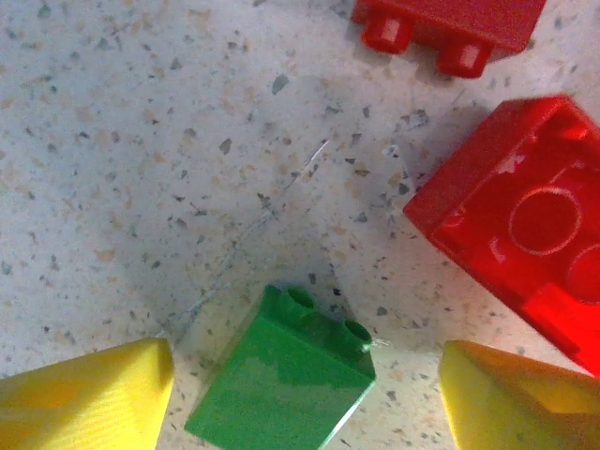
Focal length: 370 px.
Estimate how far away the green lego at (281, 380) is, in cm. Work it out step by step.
Physical span ≈ 3.1 cm
Edge pixels: (233, 352), (346, 419)
Apparent span = √((346 - 233)² + (419 - 352)²) = 131 px
Depth = focal length · physical span / apparent span = 370 · 3.1 / 131 = 8.8 cm
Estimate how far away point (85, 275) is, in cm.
9.6
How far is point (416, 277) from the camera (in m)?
0.092
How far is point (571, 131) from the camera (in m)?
0.060
